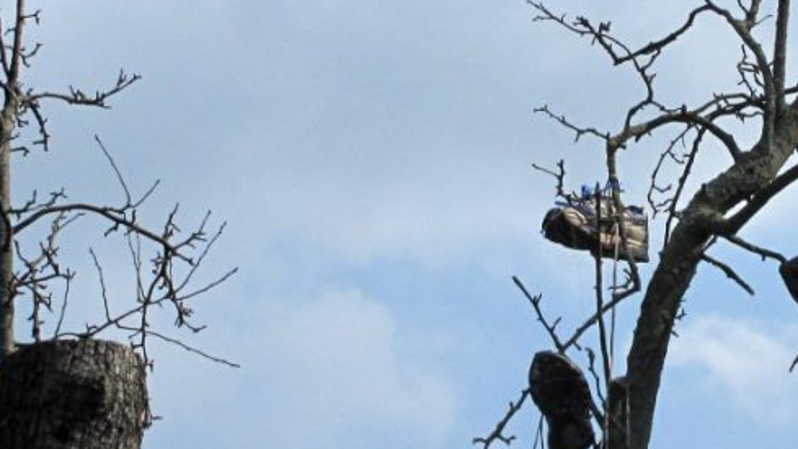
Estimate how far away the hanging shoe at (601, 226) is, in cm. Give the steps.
Edges: (542, 219), (649, 235)
Physical size parallel to the image plane ~ 29.3 cm
Size in the image = sqrt((649 - 542)**2 + (235 - 219)**2) = 108 px
Focal length ~ 2180 px
Depth = focal length * physical size / size in the image = 2180 * 29.3 / 108 = 591.4 cm
